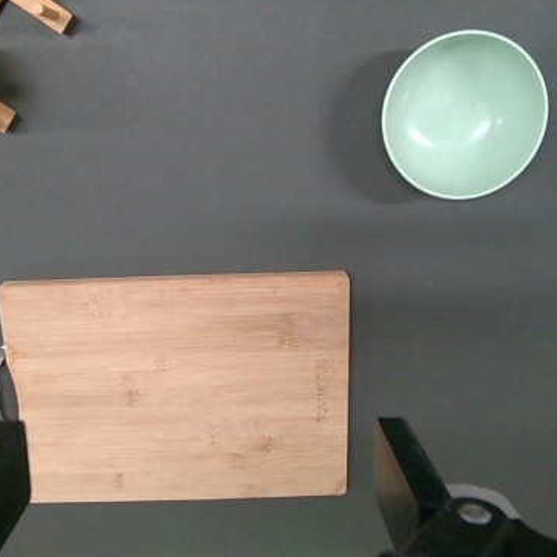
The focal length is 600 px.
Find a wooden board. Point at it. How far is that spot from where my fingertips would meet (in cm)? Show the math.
Where the fingertips would meet: pixel (203, 457), depth ~ 16.4 cm
Wooden board: pixel (166, 387), depth ~ 58.2 cm
Forward = object depth - fingertip depth = 58.2 - 16.4 = 41.8 cm
Right of the fingertips ~ -6.2 cm
Down from the fingertips ~ 9.0 cm
Total distance = sqrt(forward**2 + right**2 + down**2) = sqrt(41.8**2 + (-6.2)**2 + 9.0**2) = 43.2 cm
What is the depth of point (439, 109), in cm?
52.2
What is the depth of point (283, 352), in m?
0.572
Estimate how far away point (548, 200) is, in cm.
55.1
